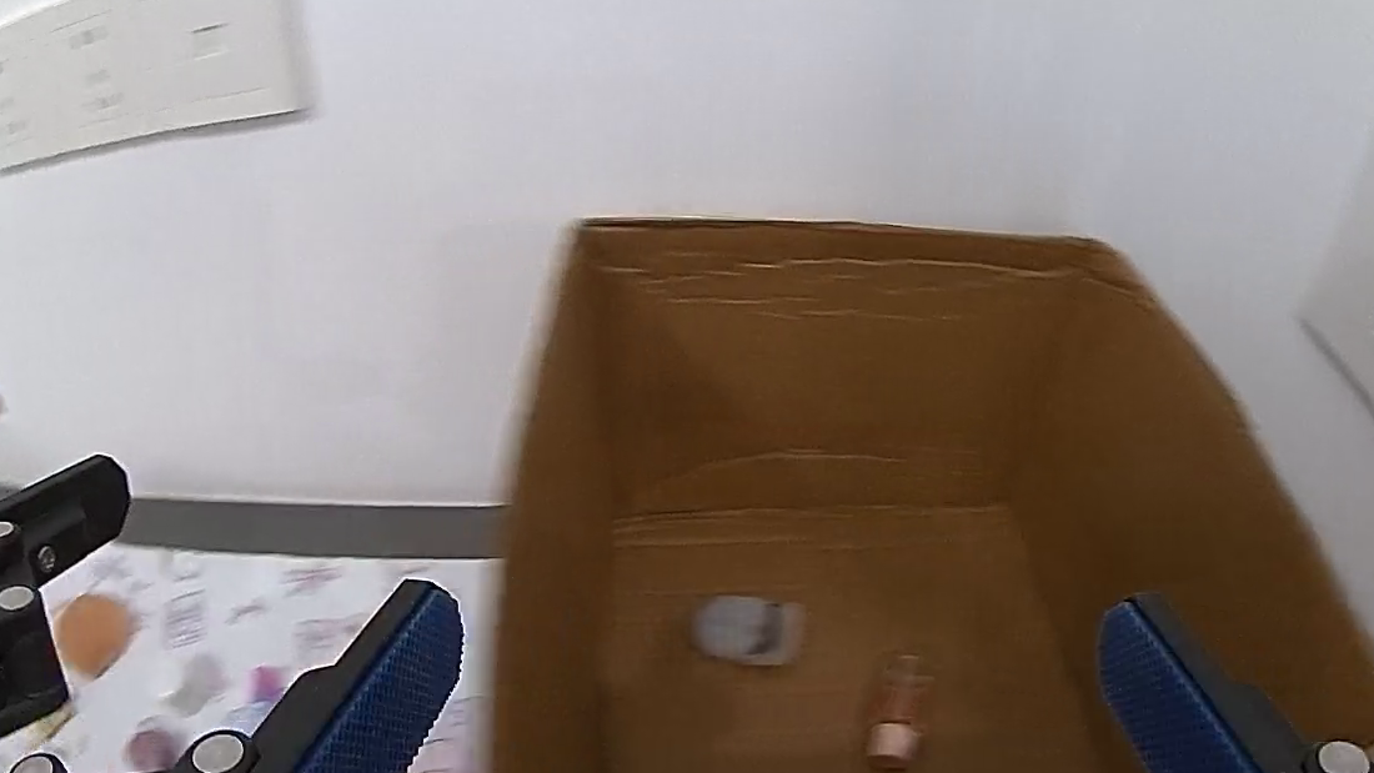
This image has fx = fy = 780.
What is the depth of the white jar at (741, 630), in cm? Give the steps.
True size ≈ 5.8 cm
Edge pixels: (691, 625), (801, 636)
Apparent size = √((801 − 691)² + (636 − 625)²) = 111 px
Distance from the camera = focal length × true size ÷ apparent size = 780 × 5.8 ÷ 111 = 40.8 cm
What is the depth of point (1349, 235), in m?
0.20
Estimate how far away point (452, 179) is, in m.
0.32
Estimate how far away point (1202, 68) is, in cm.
27.9
